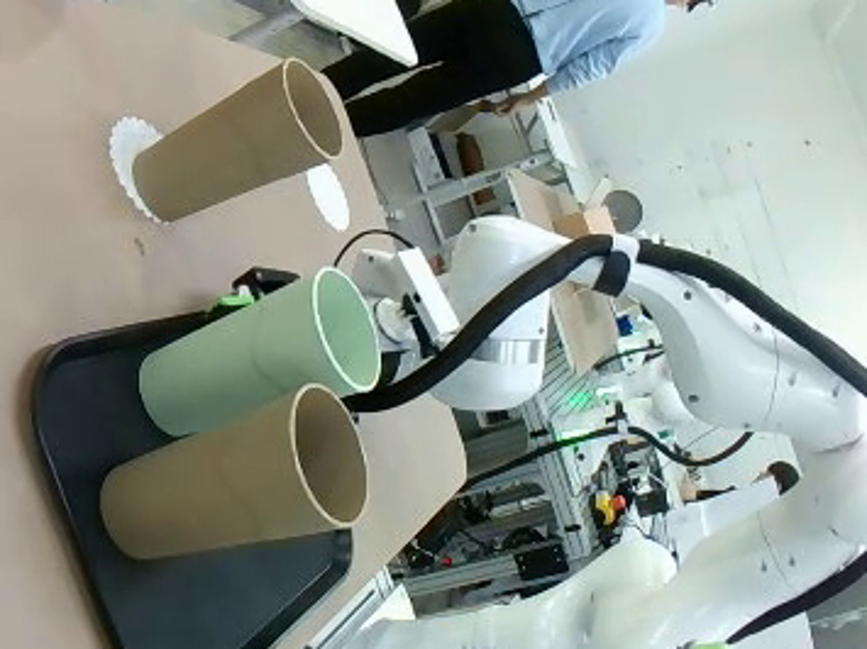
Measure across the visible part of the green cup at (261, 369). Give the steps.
Actual span ≈ 17.3 cm
Edge pixels: (155, 421), (370, 316)
Span in pixels = √((370 - 155)² + (421 - 316)²) = 239 px
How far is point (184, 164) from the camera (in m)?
0.67
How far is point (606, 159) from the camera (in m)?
5.41
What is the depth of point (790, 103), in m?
4.89
